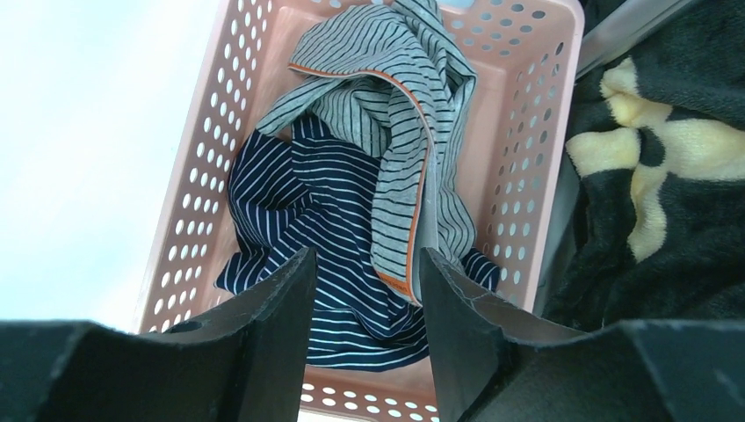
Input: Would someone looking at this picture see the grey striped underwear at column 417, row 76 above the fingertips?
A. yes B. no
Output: A
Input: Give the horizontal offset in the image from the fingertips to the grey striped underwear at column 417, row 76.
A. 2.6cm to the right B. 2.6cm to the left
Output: A
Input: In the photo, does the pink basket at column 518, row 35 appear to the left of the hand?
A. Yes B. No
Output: B
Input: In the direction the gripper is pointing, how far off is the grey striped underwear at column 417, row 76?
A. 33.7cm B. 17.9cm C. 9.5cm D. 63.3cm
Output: C
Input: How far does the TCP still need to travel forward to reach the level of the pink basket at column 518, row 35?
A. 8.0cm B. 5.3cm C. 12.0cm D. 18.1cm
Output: D
